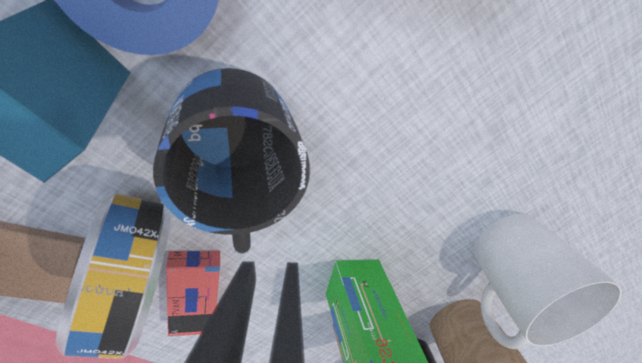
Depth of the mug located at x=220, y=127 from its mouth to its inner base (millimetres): 55
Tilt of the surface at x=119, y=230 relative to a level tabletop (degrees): 74
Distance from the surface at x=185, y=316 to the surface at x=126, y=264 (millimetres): 123
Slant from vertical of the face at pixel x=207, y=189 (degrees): 2
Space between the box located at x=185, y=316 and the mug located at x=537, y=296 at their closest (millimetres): 218
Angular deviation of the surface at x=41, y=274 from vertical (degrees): 90
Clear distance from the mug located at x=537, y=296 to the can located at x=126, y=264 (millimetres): 249
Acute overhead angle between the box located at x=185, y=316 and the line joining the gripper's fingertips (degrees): 78
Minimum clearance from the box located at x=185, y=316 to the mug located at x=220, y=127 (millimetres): 41
